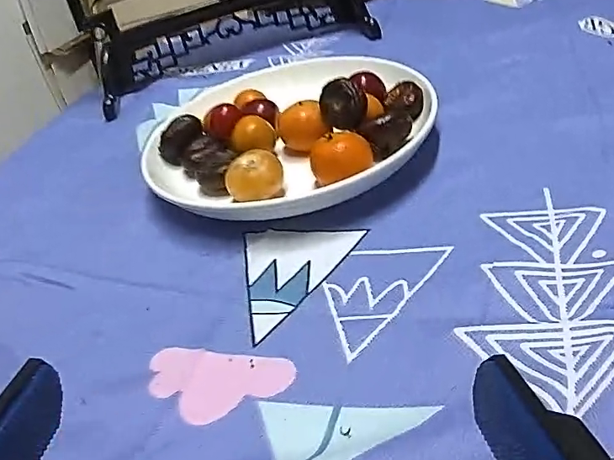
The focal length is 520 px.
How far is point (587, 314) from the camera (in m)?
0.233
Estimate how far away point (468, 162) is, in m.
0.378
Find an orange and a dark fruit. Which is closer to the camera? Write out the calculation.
Orange: at (342, 155), depth ≈ 35.8 cm
Dark fruit: at (183, 128), depth ≈ 45.2 cm
Depths: 35.8 < 45.2
Answer: orange
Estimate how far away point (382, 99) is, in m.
0.445
